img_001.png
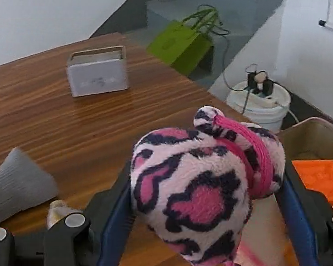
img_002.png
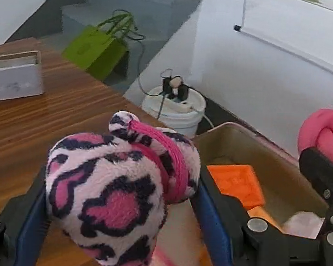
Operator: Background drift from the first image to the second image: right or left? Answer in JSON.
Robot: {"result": "left"}
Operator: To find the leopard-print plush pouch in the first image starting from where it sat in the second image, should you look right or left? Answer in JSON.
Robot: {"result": "right"}
